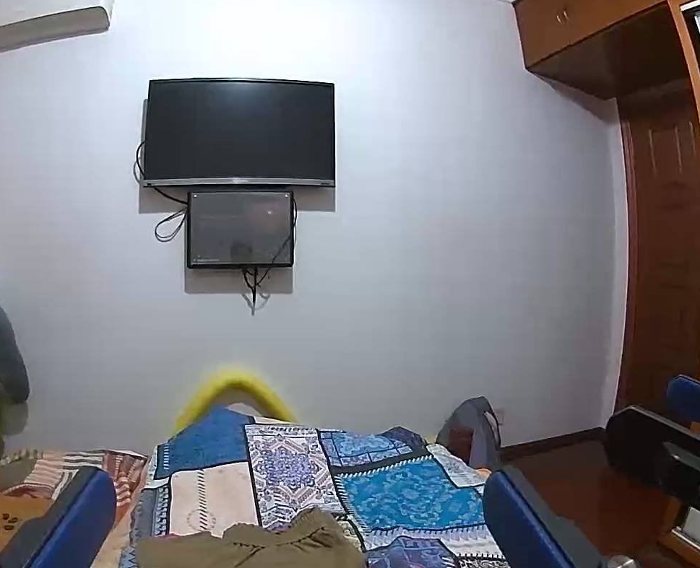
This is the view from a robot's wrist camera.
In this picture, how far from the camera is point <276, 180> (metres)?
1.632
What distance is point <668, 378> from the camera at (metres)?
1.863
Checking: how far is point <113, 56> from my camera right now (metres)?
1.485
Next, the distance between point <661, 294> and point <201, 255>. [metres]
2.250
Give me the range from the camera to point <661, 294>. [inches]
76.9
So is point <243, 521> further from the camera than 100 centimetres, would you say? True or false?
False
